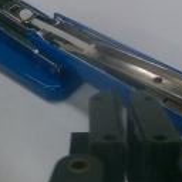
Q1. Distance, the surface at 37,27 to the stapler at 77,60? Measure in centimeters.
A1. 3.8

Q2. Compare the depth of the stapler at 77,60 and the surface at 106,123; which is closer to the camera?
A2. surface at 106,123

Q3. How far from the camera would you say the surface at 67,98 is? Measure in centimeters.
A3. 18.6

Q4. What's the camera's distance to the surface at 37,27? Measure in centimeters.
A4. 18.3

